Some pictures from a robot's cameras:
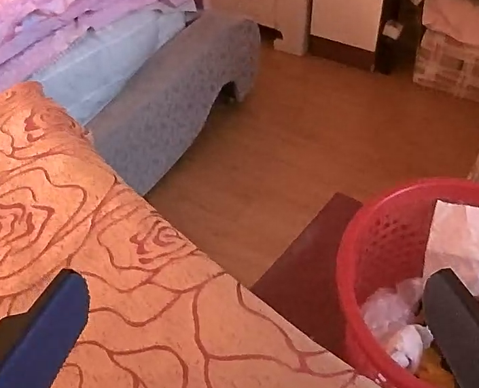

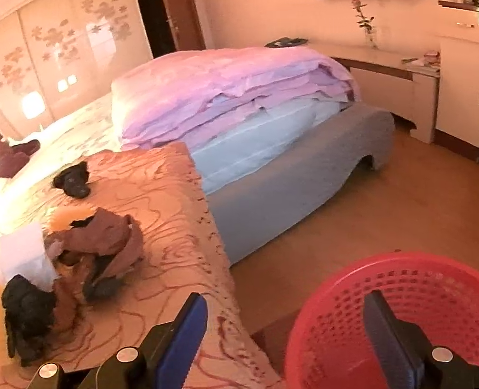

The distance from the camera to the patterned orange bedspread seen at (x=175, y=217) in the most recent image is 0.30 m.
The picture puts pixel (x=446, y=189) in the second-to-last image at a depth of 0.33 m.
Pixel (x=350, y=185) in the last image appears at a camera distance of 1.19 m.
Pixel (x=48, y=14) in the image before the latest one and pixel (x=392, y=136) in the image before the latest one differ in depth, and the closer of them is pixel (x=48, y=14) in the image before the latest one.
